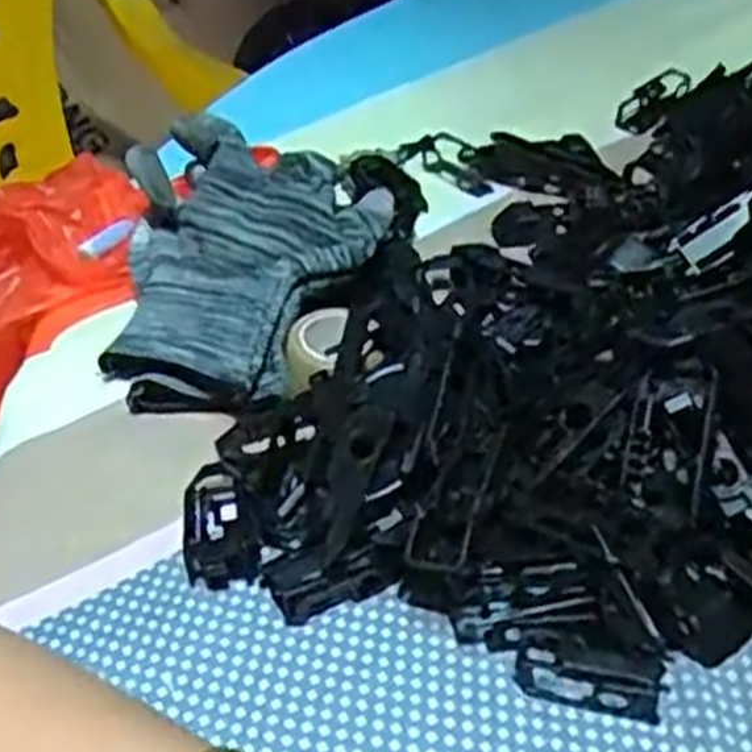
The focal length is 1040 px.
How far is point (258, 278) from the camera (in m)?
0.405
